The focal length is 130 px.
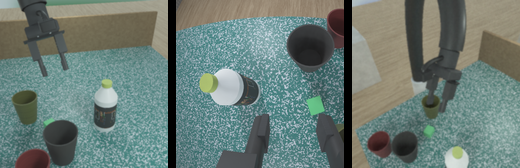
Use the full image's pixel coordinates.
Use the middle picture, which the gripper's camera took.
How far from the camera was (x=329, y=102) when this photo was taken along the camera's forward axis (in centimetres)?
28.2

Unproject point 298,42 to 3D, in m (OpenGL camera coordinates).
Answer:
(0.084, 0.092, -0.278)

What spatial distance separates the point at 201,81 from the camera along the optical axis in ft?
0.67

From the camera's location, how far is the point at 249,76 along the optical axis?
360mm

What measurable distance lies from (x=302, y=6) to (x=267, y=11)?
31.1 centimetres

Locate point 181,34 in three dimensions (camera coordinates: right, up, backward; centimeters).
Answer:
(-36.8, 22.0, -51.0)

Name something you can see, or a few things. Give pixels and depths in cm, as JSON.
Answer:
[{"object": "bottle", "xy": [230, 88], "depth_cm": 22.5}, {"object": "block", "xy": [315, 105], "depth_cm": 26.7}, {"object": "cup", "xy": [310, 47], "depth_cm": 30.2}]

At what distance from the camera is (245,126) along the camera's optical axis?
13.55 inches

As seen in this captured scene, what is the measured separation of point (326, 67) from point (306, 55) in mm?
59

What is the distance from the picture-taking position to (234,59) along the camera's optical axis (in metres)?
0.38

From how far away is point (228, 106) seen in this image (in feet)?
1.21

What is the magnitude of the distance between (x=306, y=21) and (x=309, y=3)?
0.88m

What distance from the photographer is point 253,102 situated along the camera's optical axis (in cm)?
32.5

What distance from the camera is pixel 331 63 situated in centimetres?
29.2
